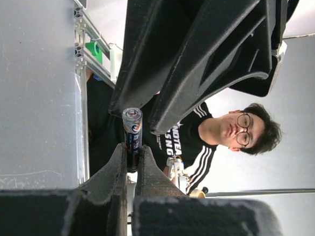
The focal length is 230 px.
(1) depth from camera for the held battery near x=132, y=131
Use cm. Round it. Just the number.
Solution: 11
(2) The spot at pixel x=54, y=43 and the spot at pixel x=273, y=49: which one is nearer to the camera?
Solution: spot at pixel x=273, y=49
(3) Roughly how far is the held battery near x=132, y=131 from the spot at pixel x=22, y=14 in the actual scene? Use cm. Round it. Just the number.
Solution: 44
